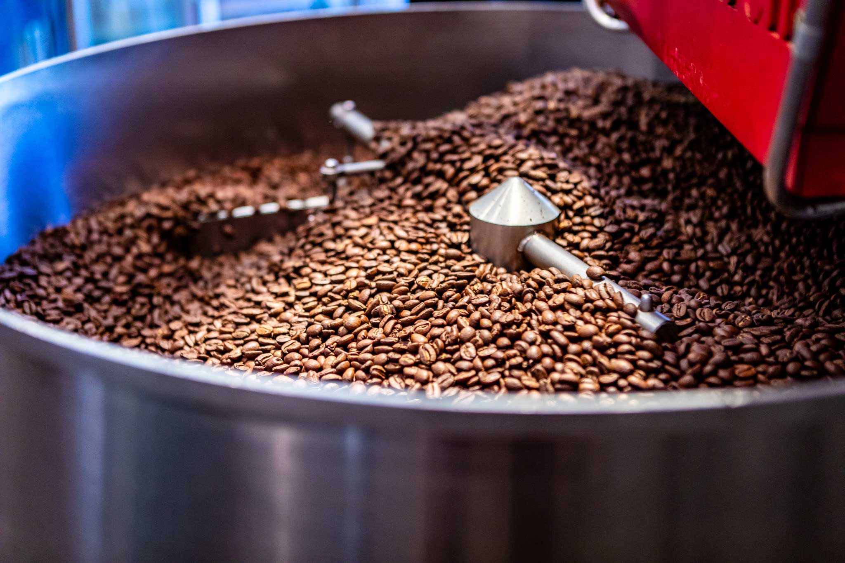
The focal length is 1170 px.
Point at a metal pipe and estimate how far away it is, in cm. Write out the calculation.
Location: (576, 266)
Opposite edges: (524, 239), (676, 333)
Size in pixels = sqrt((676 - 524)**2 + (333 - 239)**2) = 179 px
Actual size ~ 10.7 cm
Depth = focal length * actual size / size in pixels = 1170 * 10.7 / 179 = 69.9 cm
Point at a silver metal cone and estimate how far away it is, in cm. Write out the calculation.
Location: (509, 221)
Opposite edges: (477, 253), (538, 191)
Size in pixels = sqrt((538 - 477)**2 + (253 - 191)**2) = 87 px
Actual size ~ 5.5 cm
Depth = focal length * actual size / size in pixels = 1170 * 5.5 / 87 = 74.0 cm
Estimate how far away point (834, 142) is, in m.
0.54
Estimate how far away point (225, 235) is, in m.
0.92
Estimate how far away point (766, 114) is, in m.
0.58
